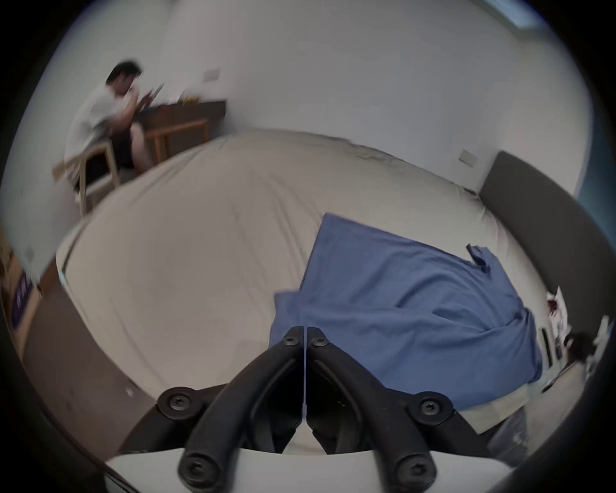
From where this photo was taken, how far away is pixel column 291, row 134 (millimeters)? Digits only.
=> 1130
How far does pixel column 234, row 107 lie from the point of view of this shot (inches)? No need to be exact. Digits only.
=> 44
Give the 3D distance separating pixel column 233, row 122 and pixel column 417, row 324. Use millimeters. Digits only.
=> 1712
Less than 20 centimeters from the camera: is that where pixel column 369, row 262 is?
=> No
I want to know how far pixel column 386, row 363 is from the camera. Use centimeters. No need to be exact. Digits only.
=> 18
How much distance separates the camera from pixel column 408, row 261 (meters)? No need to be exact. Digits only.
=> 0.32
